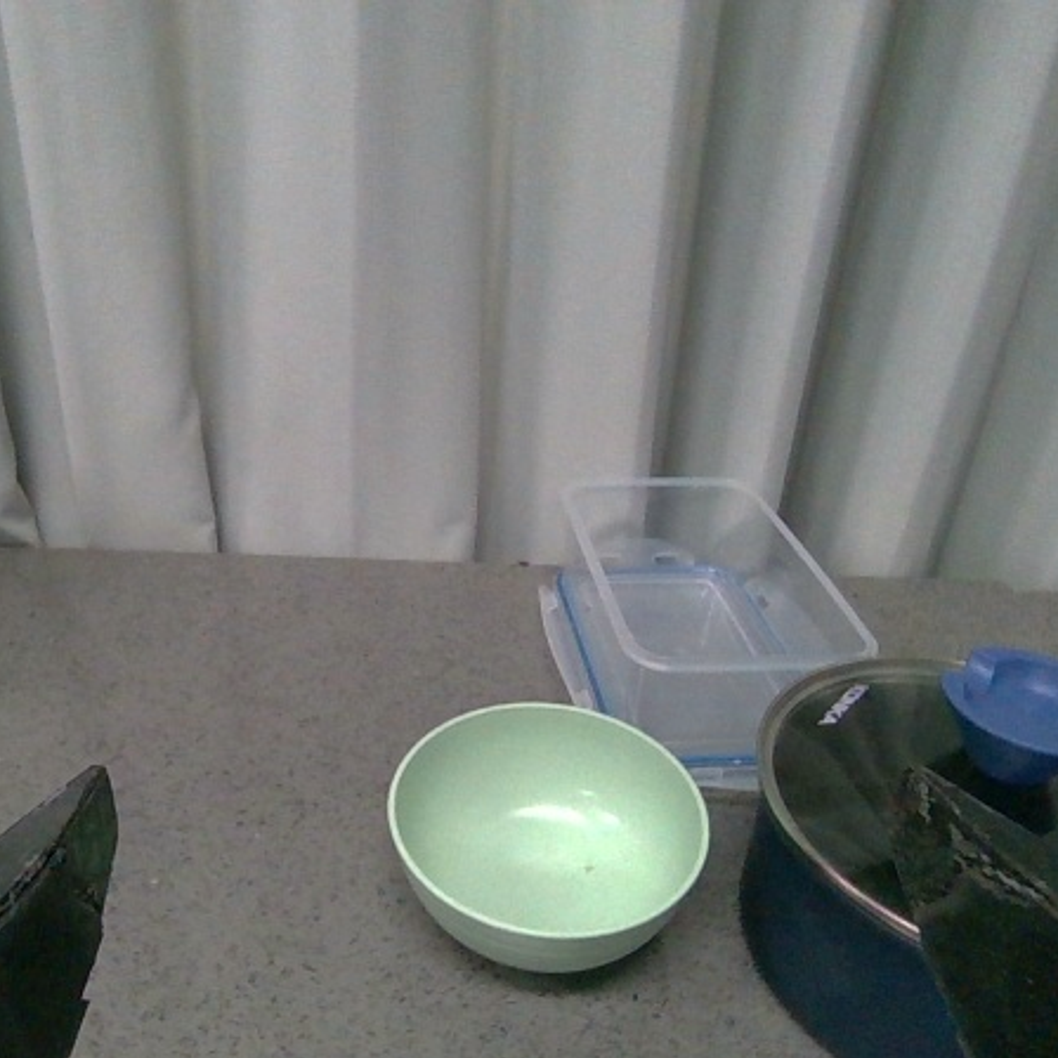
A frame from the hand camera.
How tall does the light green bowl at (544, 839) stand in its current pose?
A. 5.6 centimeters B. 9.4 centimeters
A
